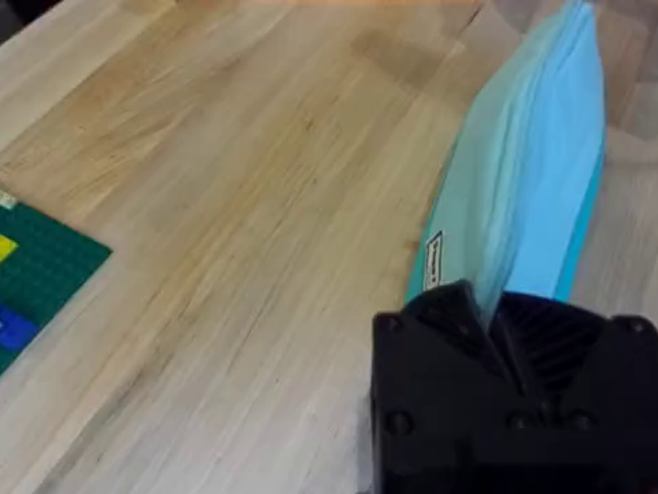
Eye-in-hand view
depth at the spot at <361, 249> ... 0.295 metres
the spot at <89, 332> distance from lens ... 0.282 metres
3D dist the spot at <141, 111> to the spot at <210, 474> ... 0.250 metres
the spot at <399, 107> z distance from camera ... 0.350 metres
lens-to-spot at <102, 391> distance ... 0.264 metres
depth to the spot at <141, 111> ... 0.365 metres
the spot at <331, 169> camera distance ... 0.326 metres
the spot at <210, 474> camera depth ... 0.240 metres
